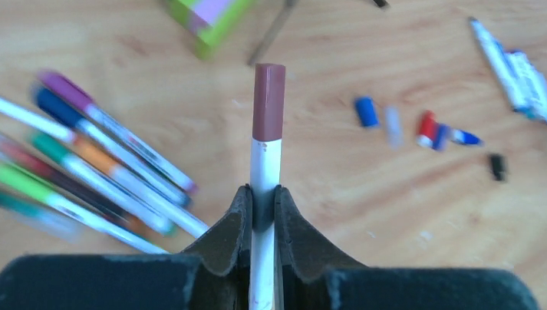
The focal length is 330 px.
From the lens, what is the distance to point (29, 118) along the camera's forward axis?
23.3 cm

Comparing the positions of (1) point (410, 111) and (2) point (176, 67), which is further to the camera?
(1) point (410, 111)

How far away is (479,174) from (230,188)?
304 millimetres

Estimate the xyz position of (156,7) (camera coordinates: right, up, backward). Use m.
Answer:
(-0.103, 0.130, -0.289)

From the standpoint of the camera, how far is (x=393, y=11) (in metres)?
0.392

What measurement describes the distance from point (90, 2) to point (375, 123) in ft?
0.919

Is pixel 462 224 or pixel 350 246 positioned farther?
pixel 462 224

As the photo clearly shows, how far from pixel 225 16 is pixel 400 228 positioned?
26.5cm

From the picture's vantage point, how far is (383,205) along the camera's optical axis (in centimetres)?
34.1

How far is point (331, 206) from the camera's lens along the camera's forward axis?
1.047 feet

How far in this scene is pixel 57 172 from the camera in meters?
0.236

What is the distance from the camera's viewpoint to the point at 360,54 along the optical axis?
1.189 feet

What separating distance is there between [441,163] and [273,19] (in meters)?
0.244

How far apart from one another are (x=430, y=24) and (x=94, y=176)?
1.335 feet

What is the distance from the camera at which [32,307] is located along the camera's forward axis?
0.031m

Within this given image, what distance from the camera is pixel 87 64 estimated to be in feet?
0.856

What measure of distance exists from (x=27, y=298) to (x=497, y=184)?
0.479 m

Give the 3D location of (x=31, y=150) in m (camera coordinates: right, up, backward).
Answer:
(-0.176, 0.004, -0.236)

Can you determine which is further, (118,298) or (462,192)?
(462,192)

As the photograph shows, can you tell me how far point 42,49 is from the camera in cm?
25.1

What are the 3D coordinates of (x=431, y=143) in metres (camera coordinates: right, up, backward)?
(0.178, 0.013, -0.376)

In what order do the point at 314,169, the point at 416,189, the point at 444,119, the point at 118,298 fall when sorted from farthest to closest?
the point at 444,119, the point at 416,189, the point at 314,169, the point at 118,298

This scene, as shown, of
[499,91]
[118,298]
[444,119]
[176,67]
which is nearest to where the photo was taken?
[118,298]
